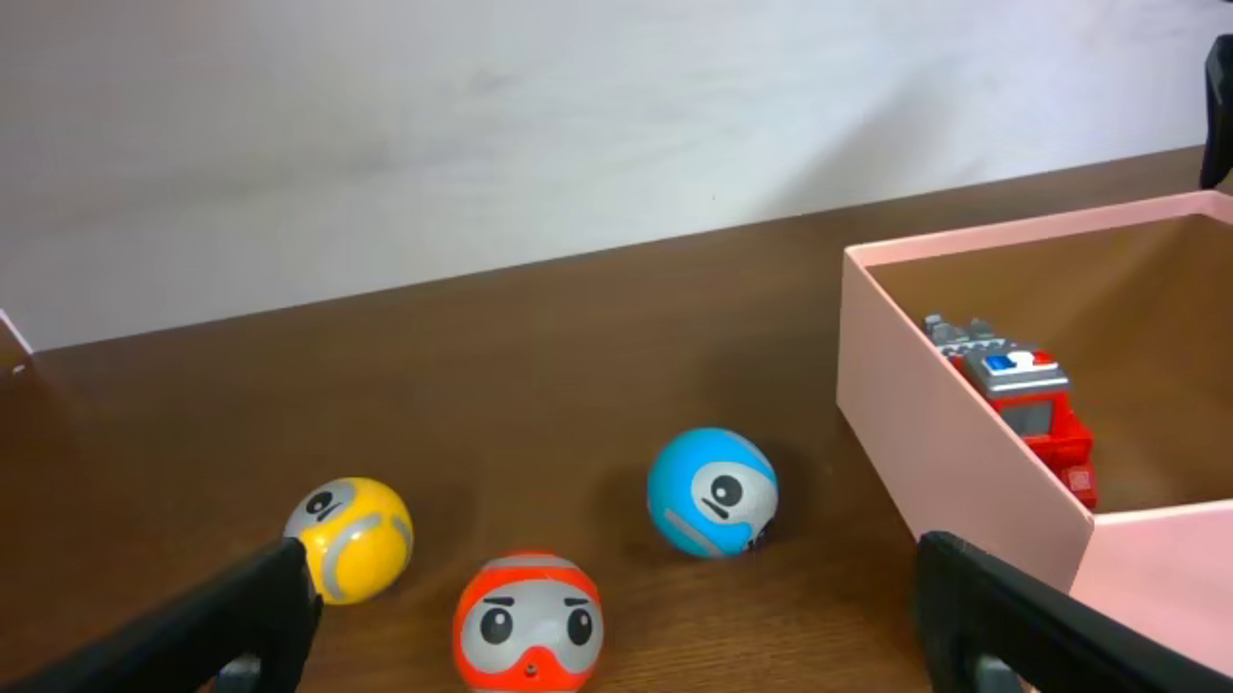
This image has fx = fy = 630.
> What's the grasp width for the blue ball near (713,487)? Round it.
5cm.
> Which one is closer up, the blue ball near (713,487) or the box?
The blue ball.
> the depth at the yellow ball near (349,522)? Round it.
28cm.
